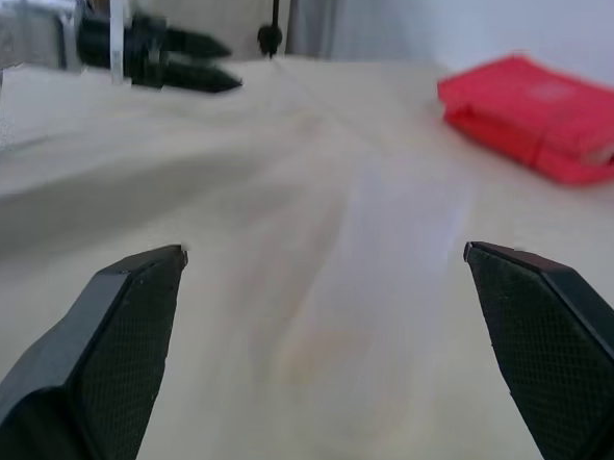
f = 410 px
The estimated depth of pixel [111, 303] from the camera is 66 mm.
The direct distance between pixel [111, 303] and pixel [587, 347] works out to 75 mm.
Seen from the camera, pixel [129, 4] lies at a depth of 310 mm.
